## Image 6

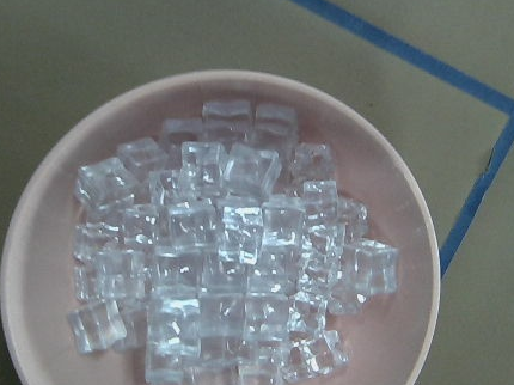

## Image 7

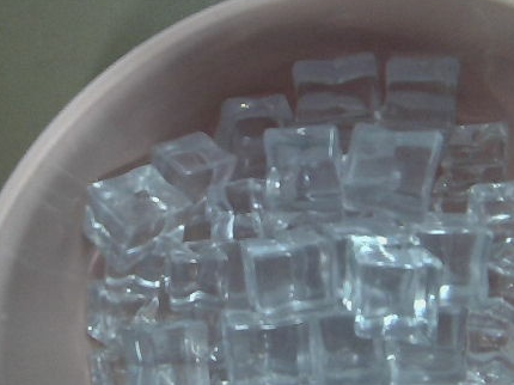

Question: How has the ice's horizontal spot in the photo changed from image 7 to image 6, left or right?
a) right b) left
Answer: b

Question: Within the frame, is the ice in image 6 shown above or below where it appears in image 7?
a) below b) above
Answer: a

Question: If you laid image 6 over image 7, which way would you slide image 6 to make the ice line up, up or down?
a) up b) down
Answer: a

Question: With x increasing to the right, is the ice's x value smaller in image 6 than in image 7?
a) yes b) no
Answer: a

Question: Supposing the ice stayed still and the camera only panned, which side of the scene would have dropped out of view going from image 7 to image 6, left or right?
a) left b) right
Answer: a

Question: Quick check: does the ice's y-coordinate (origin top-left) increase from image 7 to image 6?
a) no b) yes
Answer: b

